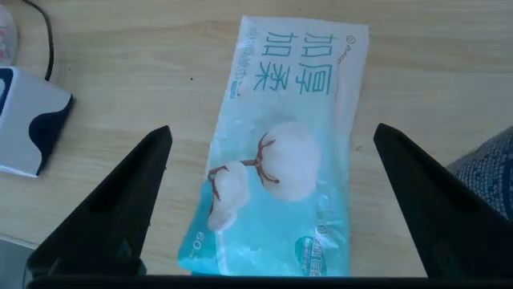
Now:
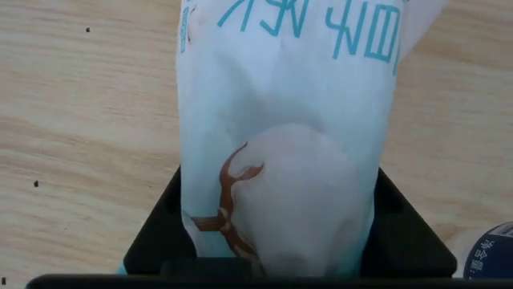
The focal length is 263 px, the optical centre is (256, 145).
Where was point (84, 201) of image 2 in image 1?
[186, 182]
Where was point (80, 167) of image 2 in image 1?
[183, 162]
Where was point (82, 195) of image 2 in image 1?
[185, 179]
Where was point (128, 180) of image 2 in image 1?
hidden
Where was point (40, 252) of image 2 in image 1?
[161, 215]
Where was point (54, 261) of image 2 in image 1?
[170, 220]
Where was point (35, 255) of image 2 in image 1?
[159, 217]
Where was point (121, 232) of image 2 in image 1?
hidden
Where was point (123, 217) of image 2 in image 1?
hidden
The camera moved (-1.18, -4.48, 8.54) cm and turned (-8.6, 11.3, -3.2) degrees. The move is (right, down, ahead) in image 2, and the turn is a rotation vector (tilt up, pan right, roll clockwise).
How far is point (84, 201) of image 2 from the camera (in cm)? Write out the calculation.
Match in image 1: (186, 182)
Lens distortion: small
Corrected for the turn = (186, 182) rotated by (8.6, -11.3, 3.2) degrees = (126, 138)
Parallax in y = 138 − 201 = -63 px
Pixels from centre = 138 − 145 = -7 px
Depth = (focal length × move down − pixels from centre × move ahead) ÷ parallax = (263 × (-4.48) − (-7) × 8.54) ÷ (-63) = (-1178.24 − (-59.78)) ÷ (-63) = -1118.46 ÷ (-63) = 17.8 cm
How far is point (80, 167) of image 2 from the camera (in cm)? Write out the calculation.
Match in image 1: (183, 162)
Lens distortion: small
Corrected for the turn = (183, 162) rotated by (8.6, -11.3, 3.2) degrees = (123, 116)
Parallax in y = 116 − 167 = -51 px
Pixels from centre = 116 − 145 = -29 px
Depth = (focal length × move down − pixels from centre × move ahead) ÷ parallax = (263 × (-4.48) − (-29) × 8.54) ÷ (-51) = (-1178.24 − (-247.66)) ÷ (-51) = -930.58 ÷ (-51) = 18.2 cm
